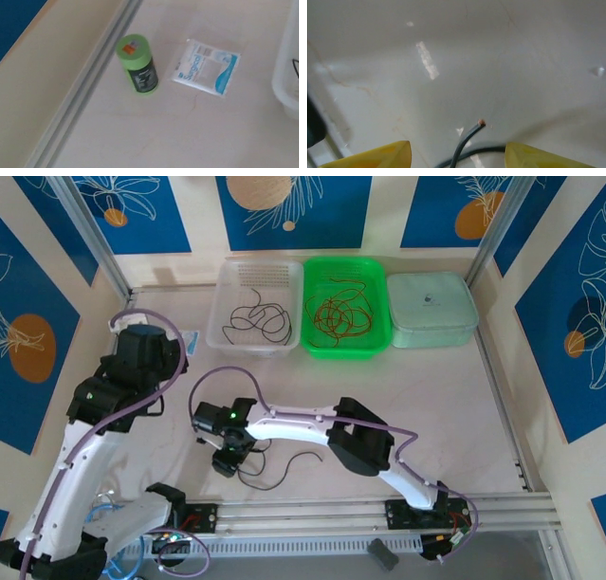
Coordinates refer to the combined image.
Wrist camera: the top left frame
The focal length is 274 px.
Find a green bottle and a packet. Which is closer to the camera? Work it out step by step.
Green bottle: at (138, 64), depth ≈ 39.8 cm
Packet: at (205, 67), depth ≈ 49.1 cm
Compare the depths: 39.8 < 49.1
Closer: green bottle
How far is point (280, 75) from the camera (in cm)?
35.9
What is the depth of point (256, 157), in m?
0.411
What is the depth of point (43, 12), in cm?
42.6
